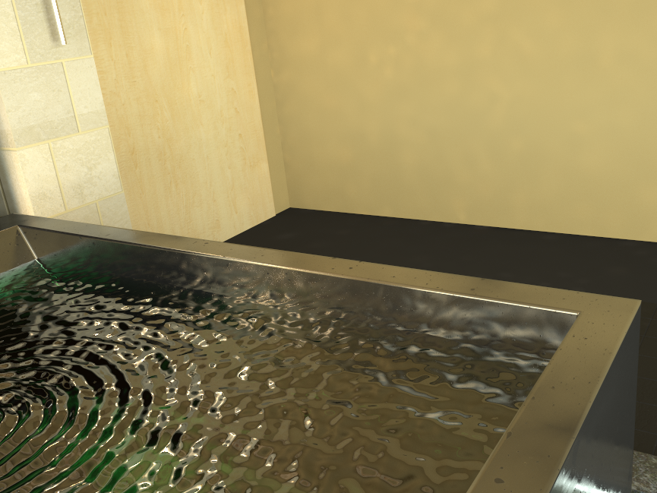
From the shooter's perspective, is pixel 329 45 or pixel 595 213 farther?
pixel 329 45

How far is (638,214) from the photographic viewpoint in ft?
11.4

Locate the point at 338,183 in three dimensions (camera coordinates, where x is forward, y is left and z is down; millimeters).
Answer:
(4496, -67, -421)

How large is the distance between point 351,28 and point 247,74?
0.73 meters

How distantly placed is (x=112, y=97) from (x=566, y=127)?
2.37 meters

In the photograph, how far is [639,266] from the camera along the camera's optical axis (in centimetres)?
322

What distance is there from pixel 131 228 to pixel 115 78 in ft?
2.68

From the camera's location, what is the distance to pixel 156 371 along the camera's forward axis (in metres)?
1.50

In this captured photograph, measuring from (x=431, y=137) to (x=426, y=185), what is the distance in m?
0.31

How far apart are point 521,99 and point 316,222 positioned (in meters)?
1.52

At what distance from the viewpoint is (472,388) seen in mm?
1277

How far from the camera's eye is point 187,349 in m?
1.58

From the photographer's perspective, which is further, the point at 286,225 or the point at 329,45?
the point at 286,225

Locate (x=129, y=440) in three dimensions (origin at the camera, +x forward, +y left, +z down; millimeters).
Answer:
(1257, 367, 359)

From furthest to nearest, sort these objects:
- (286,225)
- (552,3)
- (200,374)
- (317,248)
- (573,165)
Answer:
1. (286,225)
2. (317,248)
3. (573,165)
4. (552,3)
5. (200,374)

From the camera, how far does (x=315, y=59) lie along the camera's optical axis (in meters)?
4.26

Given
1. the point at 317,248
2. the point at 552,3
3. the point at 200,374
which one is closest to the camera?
the point at 200,374

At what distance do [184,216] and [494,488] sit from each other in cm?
332

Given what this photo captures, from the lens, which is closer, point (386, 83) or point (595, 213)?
point (595, 213)

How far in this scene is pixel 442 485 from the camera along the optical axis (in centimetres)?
104

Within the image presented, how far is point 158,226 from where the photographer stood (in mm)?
3817

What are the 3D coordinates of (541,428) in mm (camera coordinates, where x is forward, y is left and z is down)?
(967, -308, 263)

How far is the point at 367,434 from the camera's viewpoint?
1186 mm
